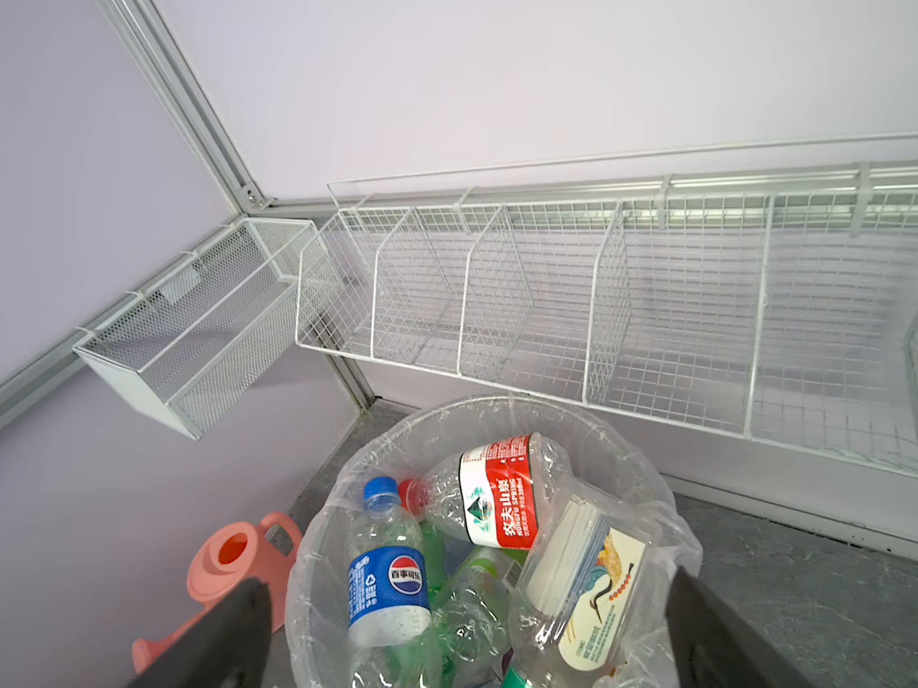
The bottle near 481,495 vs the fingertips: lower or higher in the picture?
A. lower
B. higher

B

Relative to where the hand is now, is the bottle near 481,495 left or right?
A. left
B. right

B

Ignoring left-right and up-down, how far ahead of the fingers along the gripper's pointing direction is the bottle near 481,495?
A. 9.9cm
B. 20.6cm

B

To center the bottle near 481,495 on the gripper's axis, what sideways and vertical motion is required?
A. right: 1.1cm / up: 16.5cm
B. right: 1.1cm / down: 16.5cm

B

